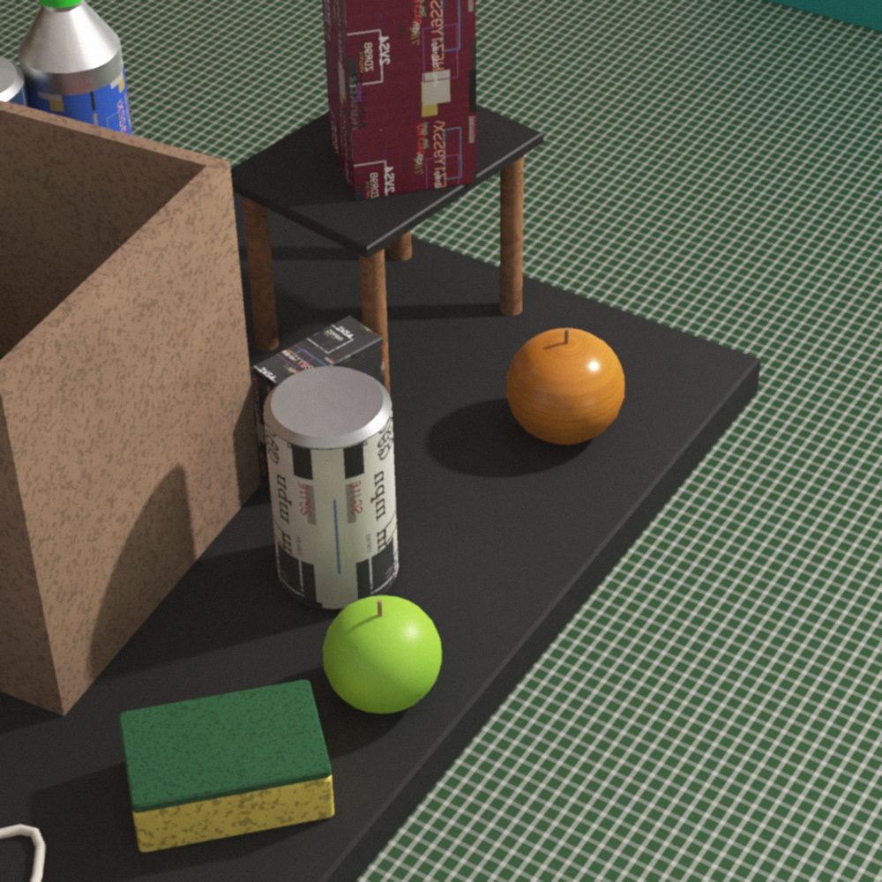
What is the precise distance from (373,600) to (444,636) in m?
0.069

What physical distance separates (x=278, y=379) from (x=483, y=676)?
8.03 inches

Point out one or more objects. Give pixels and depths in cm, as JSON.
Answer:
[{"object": "can", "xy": [332, 486], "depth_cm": 106.5}]

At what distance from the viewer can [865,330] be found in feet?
8.861

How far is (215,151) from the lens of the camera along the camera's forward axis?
305.7 cm

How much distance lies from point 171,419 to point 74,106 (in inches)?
14.09

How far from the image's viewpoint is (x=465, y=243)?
286.5 cm

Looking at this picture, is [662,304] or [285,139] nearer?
[285,139]

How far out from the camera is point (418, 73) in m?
1.156

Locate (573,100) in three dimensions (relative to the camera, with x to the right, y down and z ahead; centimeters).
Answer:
(20.1, -51.5, 315.0)

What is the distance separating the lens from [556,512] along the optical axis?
118.5 centimetres

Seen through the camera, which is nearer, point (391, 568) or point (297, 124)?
point (391, 568)

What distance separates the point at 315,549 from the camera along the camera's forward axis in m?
1.095

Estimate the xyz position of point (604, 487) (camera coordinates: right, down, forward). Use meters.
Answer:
(0.094, 0.027, 1.200)

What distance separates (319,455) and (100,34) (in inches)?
17.24

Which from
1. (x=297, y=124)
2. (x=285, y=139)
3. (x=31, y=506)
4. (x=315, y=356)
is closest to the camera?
(x=31, y=506)

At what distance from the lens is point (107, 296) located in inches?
39.13

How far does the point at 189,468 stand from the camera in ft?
3.677
